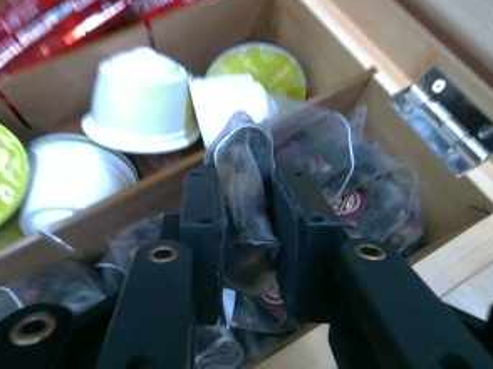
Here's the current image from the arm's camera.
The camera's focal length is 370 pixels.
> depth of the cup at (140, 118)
14.7 cm
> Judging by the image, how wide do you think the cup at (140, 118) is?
4.1 cm
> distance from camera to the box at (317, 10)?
16.3 cm
